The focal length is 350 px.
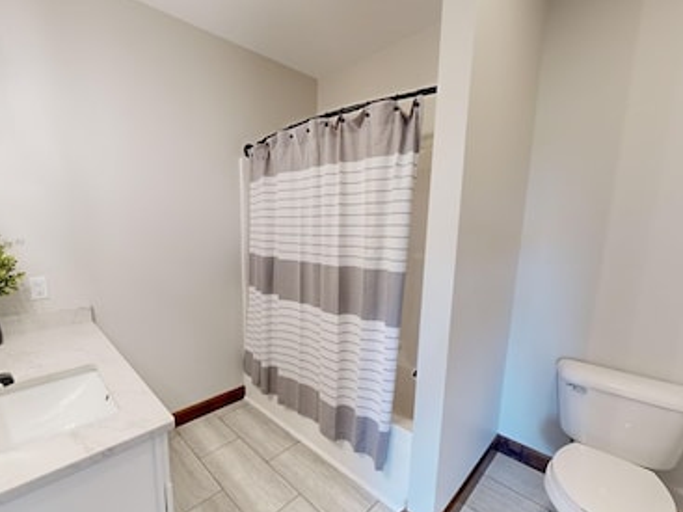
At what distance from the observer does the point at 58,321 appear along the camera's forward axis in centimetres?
144

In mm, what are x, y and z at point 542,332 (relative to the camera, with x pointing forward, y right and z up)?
(1961, 958, -399)

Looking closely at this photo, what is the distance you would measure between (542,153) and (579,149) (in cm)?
14

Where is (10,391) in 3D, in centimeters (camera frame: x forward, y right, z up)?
(95, -111, -45)

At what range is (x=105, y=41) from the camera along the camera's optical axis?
157 cm

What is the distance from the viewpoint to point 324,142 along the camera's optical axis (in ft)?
5.45

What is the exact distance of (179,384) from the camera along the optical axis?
1989mm

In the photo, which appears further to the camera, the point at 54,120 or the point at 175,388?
the point at 175,388

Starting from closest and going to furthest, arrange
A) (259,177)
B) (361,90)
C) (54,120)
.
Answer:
(54,120), (259,177), (361,90)

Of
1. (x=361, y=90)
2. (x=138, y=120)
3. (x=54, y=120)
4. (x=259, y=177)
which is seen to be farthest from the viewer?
(x=361, y=90)

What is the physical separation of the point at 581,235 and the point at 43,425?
92.7 inches

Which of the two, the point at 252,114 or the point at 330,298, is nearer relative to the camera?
the point at 330,298

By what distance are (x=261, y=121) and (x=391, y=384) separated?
180cm

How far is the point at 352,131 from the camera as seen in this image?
1.57 meters

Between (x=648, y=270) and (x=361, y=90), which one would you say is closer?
(x=648, y=270)

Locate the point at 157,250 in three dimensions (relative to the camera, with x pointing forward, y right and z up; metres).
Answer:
(1.82, -1.08, 0.03)

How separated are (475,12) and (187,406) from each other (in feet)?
7.75

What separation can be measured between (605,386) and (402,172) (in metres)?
1.25

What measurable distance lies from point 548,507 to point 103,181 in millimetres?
2640

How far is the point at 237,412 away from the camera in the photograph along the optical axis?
219 cm

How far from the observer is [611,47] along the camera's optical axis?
1.75m

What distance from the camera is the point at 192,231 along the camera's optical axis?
1980mm

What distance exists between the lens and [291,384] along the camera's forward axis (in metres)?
1.95
